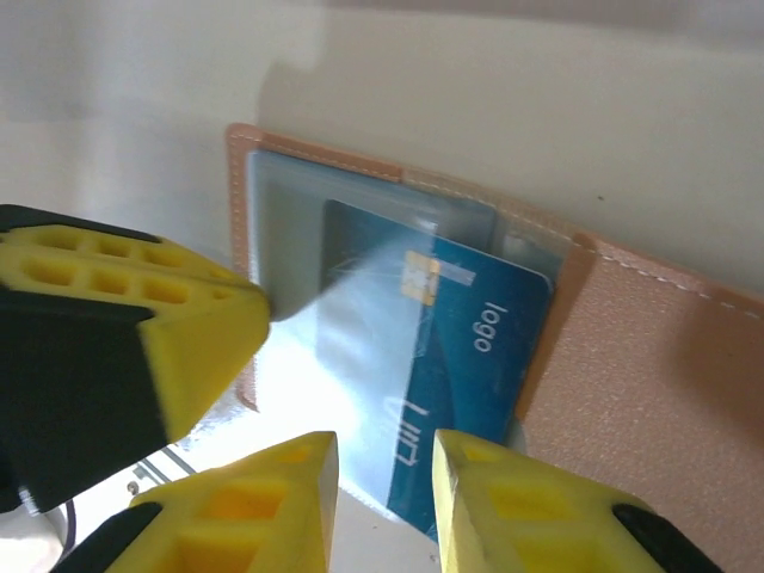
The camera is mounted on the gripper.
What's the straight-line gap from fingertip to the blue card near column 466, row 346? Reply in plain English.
The Euclidean distance from the gripper fingertips to the blue card near column 466, row 346 is 2.9 cm.
